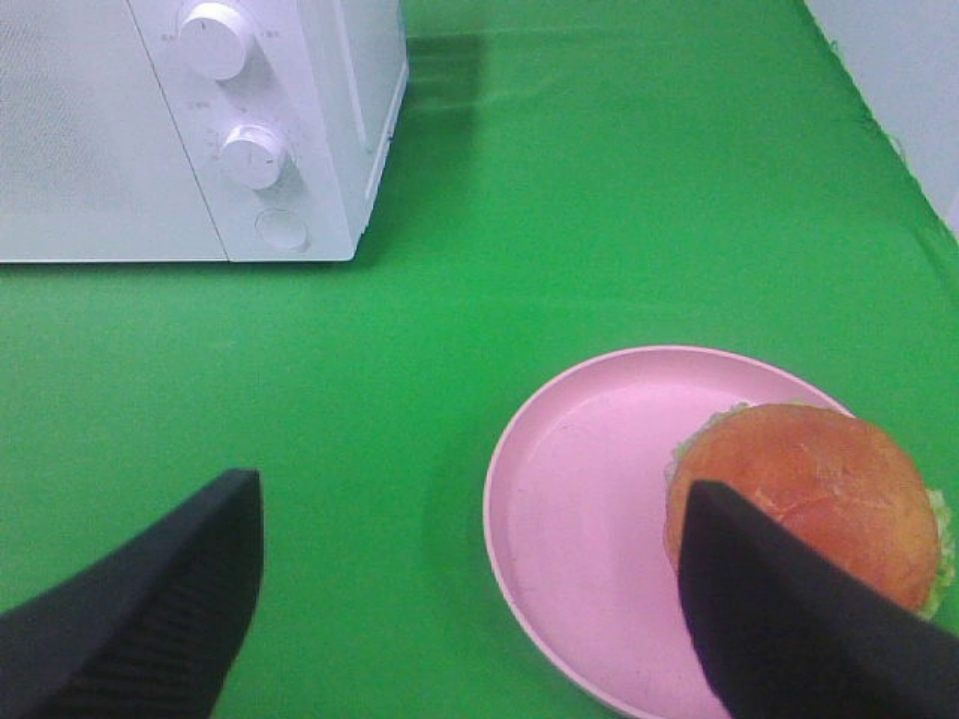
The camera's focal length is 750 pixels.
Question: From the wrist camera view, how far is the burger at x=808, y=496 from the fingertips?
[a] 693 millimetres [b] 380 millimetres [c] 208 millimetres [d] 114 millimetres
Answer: c

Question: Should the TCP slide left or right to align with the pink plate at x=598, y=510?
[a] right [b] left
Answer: a

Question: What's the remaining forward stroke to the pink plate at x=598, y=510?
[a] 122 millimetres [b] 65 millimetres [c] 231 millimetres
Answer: c

